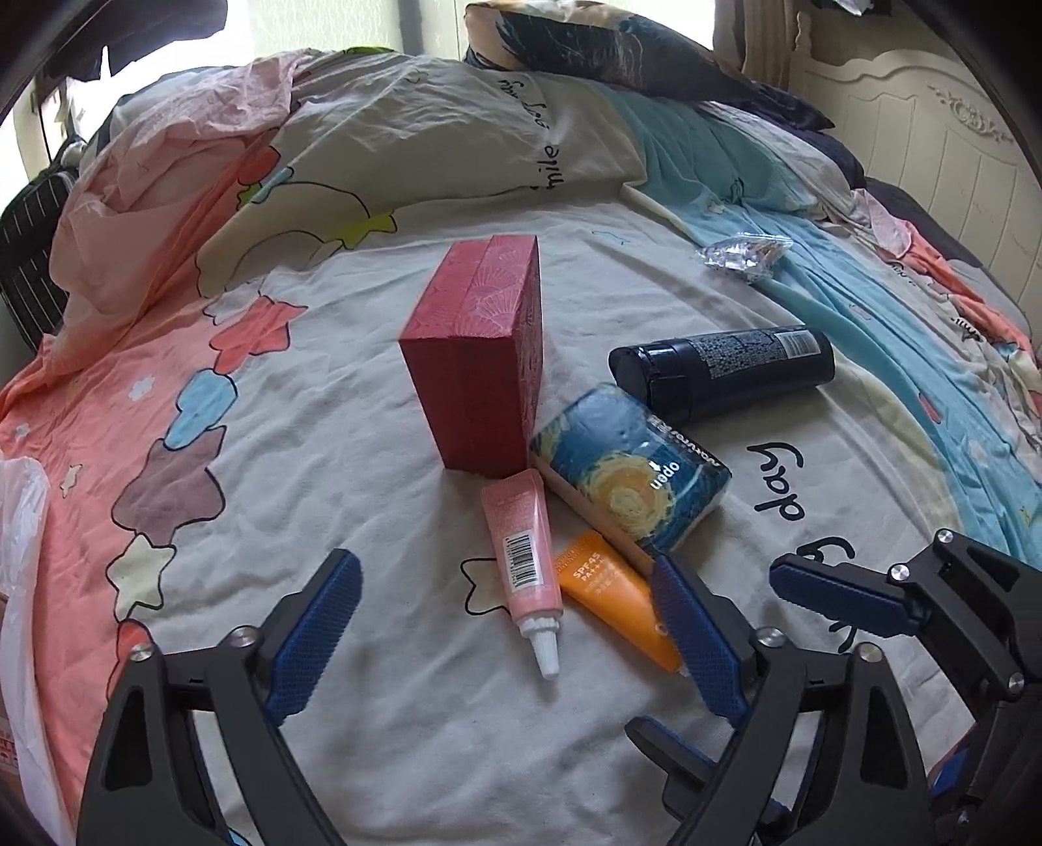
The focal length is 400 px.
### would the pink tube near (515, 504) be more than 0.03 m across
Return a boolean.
false

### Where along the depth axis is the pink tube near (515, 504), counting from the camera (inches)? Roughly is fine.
6 in

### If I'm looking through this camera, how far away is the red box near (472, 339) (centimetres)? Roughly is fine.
11 cm

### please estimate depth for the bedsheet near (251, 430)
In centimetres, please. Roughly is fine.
17 cm

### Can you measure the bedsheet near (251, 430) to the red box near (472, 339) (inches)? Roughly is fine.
6 in

